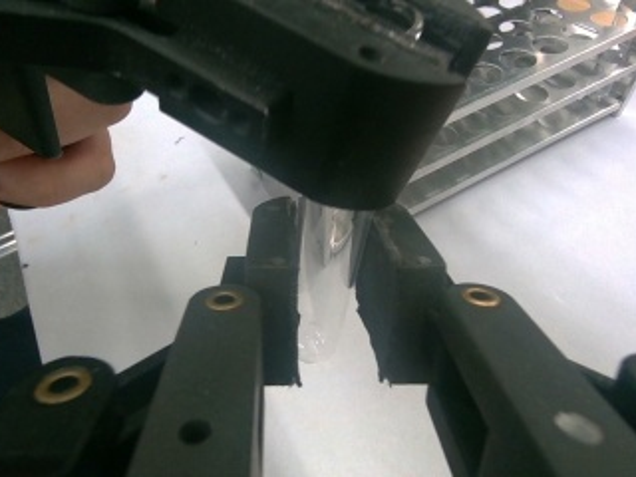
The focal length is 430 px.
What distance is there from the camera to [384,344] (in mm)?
84

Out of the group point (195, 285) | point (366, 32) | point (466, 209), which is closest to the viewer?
point (366, 32)

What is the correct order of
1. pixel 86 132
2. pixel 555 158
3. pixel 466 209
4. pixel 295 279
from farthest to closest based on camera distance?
1. pixel 555 158
2. pixel 466 209
3. pixel 86 132
4. pixel 295 279

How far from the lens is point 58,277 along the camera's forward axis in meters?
0.255

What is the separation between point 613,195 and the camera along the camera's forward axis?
10.57 inches

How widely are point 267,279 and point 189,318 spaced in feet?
0.052

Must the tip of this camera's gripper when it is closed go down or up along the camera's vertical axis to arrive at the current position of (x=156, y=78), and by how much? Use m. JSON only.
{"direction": "up", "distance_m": 0.030}

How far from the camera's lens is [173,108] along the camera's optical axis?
0.215ft

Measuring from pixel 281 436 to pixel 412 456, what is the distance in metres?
0.057

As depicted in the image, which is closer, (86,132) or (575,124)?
(86,132)

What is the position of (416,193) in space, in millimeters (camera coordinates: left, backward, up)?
(-57, -254, 26)

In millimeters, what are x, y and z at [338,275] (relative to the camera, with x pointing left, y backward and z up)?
(-4, -94, -8)

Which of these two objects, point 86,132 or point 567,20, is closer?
point 86,132

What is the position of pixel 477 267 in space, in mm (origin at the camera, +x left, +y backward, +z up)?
(-88, -242, -16)

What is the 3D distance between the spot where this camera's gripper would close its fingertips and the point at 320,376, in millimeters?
114

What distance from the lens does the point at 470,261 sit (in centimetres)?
24.5

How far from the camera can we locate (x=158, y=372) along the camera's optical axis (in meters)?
0.067

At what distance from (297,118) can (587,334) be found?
0.216 metres

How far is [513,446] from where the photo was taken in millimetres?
51

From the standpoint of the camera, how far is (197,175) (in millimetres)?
302

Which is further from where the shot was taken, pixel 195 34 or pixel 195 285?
pixel 195 285

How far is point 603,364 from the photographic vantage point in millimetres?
206

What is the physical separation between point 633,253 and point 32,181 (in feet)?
0.928

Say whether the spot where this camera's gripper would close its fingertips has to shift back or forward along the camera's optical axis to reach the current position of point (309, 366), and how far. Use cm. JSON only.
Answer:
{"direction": "forward", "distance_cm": 10.0}

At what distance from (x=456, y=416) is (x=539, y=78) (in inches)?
8.55

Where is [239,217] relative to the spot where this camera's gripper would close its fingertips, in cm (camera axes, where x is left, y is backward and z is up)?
(5.3, -16.3, 2.0)
